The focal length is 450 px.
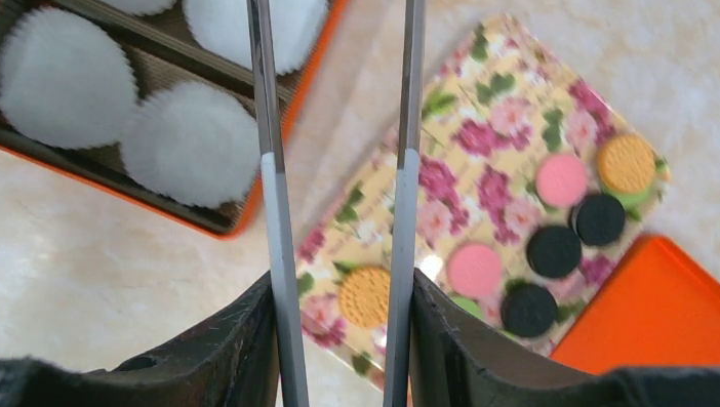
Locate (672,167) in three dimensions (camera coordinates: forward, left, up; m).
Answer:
(0.392, -0.278, 0.032)

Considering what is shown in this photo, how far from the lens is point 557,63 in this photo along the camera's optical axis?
0.36m

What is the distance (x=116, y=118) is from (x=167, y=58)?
2.22 inches

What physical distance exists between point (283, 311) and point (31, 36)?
0.32m

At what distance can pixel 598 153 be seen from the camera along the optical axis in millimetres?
377

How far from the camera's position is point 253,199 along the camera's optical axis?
297mm

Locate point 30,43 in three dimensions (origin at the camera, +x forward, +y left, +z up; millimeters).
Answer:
(307, 229, 111)

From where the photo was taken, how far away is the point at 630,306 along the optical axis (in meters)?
0.39

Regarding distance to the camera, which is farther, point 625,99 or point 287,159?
point 625,99

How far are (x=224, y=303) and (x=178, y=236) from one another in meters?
0.06

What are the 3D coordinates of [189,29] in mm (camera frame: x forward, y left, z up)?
(325, 125, 127)

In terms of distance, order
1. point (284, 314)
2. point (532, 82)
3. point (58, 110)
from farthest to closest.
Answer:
point (532, 82) → point (58, 110) → point (284, 314)

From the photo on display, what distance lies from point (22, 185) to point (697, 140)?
55.7 cm

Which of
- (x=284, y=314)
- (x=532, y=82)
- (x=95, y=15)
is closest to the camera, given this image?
(x=284, y=314)

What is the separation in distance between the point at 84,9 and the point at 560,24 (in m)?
0.36

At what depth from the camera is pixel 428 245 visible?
357mm

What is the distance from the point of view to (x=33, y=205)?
322 mm

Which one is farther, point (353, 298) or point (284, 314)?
point (353, 298)

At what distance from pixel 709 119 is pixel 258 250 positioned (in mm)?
411

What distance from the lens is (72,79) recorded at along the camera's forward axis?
1.046 feet

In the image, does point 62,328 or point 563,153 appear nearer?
point 62,328

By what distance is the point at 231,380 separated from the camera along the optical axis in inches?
2.87

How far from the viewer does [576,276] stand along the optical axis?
377 mm
